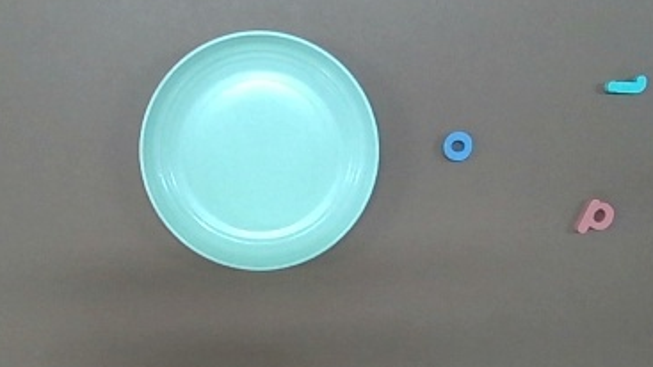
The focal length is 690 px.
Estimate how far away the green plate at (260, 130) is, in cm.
56.8
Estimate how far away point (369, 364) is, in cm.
62.0
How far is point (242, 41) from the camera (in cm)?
55.8
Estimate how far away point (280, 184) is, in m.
0.589
